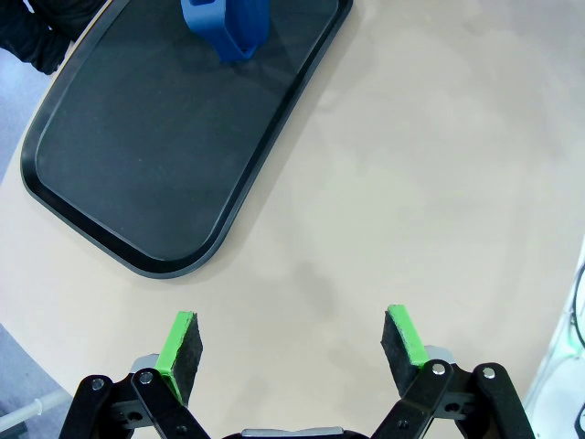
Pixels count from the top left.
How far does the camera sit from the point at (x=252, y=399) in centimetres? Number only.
24.1
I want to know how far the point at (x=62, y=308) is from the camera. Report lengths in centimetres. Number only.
26.1
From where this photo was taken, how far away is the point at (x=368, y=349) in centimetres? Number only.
24.0
